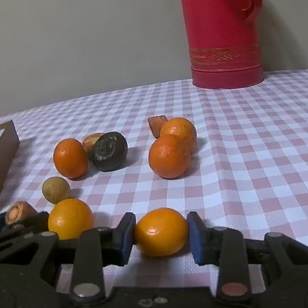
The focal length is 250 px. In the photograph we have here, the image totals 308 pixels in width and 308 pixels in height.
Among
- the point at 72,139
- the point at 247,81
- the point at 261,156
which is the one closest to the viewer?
the point at 261,156

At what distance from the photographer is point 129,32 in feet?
1.750

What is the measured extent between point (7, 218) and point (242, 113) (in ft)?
0.984

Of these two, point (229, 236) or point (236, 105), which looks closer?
point (229, 236)

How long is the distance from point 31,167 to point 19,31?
474 millimetres

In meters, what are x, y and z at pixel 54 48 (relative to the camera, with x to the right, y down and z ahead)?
(-0.255, -0.269, 0.567)

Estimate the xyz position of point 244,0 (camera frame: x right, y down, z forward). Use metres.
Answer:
(0.153, -0.265, 0.354)

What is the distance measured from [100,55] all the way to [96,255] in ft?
1.876

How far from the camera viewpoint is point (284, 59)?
513 millimetres

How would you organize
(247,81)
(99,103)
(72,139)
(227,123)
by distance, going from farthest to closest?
1. (99,103)
2. (247,81)
3. (227,123)
4. (72,139)

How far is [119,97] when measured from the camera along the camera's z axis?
506 millimetres

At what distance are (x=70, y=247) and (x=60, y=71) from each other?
0.602 m

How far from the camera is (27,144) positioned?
37.7 cm

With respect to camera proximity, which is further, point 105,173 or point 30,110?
point 30,110

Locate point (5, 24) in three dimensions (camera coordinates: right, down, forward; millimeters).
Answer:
(-415, -359, 542)

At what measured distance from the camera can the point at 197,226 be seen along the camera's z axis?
4.41 inches

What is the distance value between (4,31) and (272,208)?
2.434ft

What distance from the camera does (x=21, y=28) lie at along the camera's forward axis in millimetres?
546

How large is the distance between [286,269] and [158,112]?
34.2 cm

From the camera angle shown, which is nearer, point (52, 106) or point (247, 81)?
point (247, 81)

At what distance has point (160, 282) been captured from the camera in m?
0.131

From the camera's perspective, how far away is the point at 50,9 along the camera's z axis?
1.700ft

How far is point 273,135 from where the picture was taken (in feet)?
0.837
